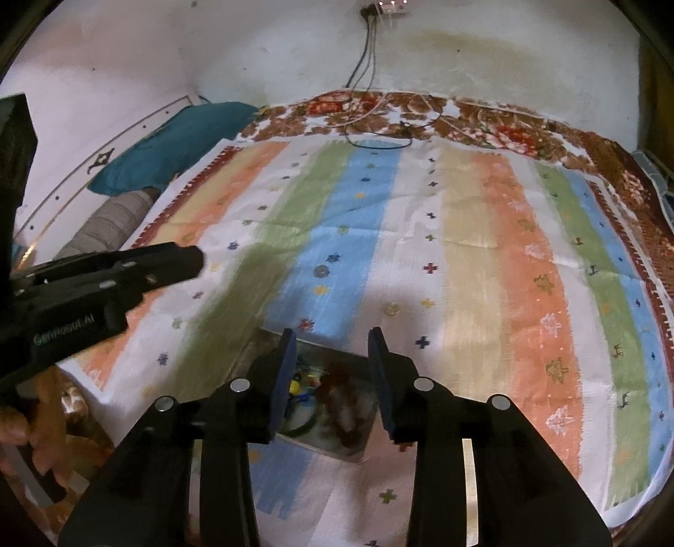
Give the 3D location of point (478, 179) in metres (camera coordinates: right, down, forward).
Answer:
(0.313, -0.211, 0.483)

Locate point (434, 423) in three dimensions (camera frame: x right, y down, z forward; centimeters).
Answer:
(2.8, 4.2, 6.1)

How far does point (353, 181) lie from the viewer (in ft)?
1.700

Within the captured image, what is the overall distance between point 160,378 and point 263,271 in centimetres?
22.5

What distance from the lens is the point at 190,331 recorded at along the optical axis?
0.319 metres

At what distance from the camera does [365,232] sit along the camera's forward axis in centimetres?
41.0

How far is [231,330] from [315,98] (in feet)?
3.118

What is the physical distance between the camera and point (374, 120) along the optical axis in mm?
734

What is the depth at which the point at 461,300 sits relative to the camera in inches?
11.97

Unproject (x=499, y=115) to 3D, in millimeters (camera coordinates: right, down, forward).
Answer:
(555, -543, 628)

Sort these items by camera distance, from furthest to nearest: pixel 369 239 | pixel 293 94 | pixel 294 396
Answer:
pixel 293 94 > pixel 369 239 > pixel 294 396

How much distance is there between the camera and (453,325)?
28.4 centimetres

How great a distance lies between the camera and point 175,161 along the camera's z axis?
655 millimetres

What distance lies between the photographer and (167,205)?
60.3 cm

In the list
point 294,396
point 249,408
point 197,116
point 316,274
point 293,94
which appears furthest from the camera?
point 293,94

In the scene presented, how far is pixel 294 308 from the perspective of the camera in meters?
0.335

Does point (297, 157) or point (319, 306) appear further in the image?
point (297, 157)

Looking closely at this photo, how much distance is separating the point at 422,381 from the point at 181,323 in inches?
14.17

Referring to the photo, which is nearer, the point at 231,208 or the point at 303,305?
the point at 303,305

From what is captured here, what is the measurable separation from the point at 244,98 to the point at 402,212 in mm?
1016

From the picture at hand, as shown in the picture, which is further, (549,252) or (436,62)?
(436,62)

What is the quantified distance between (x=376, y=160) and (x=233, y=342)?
0.500m

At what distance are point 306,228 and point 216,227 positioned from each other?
0.195 metres
